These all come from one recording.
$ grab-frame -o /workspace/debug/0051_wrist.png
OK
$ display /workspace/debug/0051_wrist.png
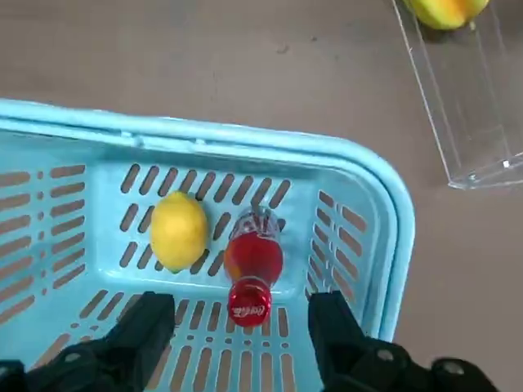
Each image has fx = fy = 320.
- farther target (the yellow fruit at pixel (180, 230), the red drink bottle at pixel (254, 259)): the yellow fruit
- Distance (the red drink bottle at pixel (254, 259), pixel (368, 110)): 22.2 cm
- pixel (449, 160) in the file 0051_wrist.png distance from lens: 36.6 cm
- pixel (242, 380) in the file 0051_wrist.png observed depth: 27.5 cm
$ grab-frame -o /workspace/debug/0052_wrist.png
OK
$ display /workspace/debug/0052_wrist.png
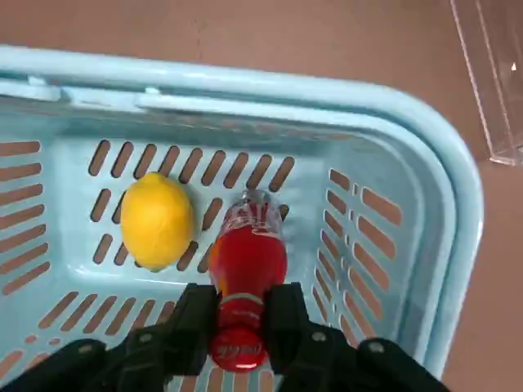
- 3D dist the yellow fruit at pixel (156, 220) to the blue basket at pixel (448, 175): 20.7 cm
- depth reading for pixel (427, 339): 14.6 cm
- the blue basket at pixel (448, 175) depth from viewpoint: 12.7 cm
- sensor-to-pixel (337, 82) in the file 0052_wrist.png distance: 11.7 cm
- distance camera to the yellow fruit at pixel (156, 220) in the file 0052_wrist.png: 25.4 cm
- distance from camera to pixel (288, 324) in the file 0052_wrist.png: 10.9 cm
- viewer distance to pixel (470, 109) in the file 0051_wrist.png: 35.5 cm
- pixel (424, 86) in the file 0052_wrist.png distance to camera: 28.4 cm
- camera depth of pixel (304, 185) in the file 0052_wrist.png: 30.5 cm
